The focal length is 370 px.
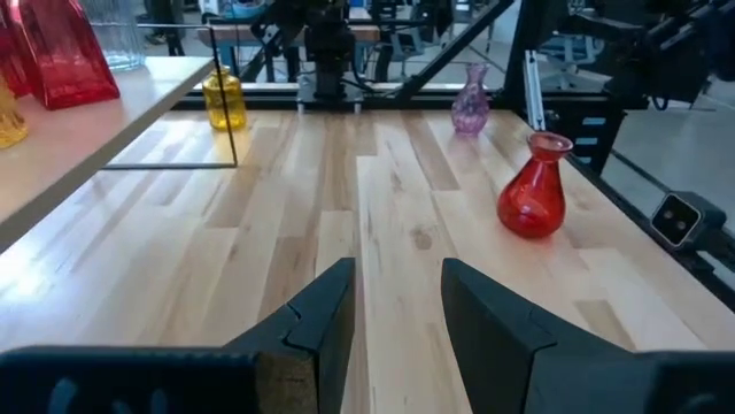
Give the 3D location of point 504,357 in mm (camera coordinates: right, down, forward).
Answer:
(25, 27, 68)

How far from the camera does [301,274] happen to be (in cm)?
34.8

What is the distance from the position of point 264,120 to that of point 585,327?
1.918 feet

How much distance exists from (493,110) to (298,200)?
47.7 cm

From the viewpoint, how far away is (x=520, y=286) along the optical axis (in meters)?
0.338

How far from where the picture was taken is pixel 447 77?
0.815m

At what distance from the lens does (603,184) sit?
1.630ft

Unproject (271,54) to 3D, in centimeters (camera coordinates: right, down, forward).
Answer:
(-14.7, -23.2, 55.2)

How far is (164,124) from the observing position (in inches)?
25.60

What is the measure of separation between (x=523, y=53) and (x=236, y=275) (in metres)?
0.642

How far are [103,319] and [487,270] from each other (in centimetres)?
33.4

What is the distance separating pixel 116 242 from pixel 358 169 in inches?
11.73

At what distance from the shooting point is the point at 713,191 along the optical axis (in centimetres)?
226.4

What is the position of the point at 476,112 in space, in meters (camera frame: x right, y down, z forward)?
(0.173, -0.160, 0.604)

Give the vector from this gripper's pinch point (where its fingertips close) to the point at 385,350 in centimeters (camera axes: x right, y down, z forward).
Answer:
(0.2, 8.6, 17.2)

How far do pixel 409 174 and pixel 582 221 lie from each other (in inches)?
8.64

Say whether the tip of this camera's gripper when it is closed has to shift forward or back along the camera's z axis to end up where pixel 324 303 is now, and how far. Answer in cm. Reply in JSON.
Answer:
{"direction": "back", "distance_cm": 3.5}

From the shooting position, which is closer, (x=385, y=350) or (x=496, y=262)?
(x=385, y=350)

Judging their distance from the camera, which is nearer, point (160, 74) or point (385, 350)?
point (385, 350)

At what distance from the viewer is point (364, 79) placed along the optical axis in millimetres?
836

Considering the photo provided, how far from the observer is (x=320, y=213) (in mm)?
430

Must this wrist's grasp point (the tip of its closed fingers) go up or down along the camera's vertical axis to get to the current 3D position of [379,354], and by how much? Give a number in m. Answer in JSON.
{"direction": "down", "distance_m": 0.088}

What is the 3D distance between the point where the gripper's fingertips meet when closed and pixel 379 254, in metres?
0.265

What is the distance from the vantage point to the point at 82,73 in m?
0.287

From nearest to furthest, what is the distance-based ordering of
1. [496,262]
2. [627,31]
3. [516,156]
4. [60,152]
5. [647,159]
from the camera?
[60,152], [496,262], [516,156], [627,31], [647,159]

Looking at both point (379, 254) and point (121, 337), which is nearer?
point (121, 337)

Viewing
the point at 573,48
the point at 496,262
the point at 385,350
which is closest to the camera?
the point at 385,350
